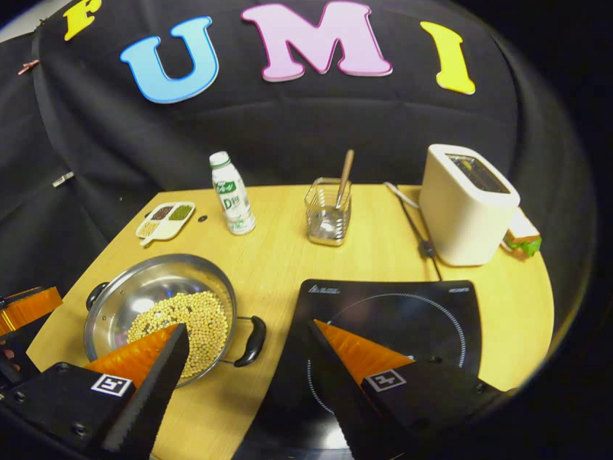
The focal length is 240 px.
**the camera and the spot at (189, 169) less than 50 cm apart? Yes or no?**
No.

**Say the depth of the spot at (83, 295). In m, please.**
Around 0.377 m.

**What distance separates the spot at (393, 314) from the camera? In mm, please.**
Around 280 mm.

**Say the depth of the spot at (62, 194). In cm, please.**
Around 56.5 cm.

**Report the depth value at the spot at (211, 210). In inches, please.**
Around 24.4 in.

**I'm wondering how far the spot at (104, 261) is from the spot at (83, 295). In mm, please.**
Around 139 mm.

